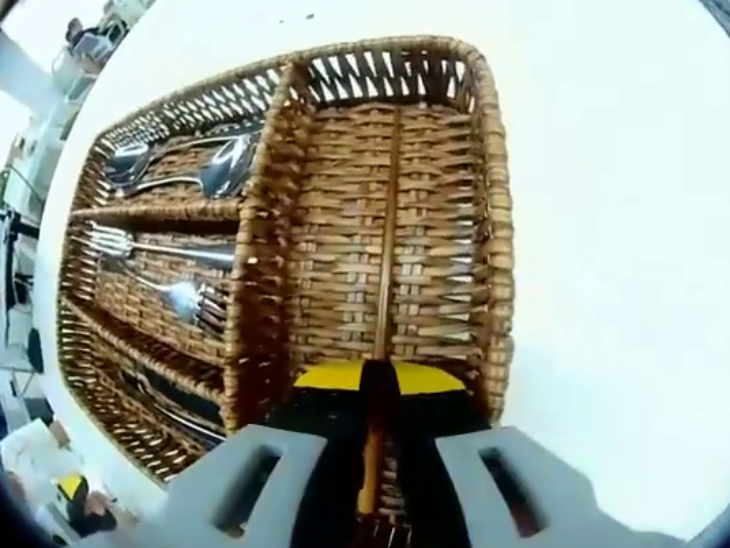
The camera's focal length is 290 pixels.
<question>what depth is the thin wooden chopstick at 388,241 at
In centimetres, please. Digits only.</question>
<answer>13.1</answer>
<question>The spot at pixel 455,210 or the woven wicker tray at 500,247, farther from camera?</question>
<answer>spot at pixel 455,210</answer>
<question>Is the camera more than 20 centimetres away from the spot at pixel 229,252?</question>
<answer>Nope</answer>
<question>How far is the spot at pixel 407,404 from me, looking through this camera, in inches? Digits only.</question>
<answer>3.3</answer>
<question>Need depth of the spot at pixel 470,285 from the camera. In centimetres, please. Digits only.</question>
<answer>12.2</answer>
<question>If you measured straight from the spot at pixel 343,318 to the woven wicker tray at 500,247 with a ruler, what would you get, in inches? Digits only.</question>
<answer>3.0</answer>
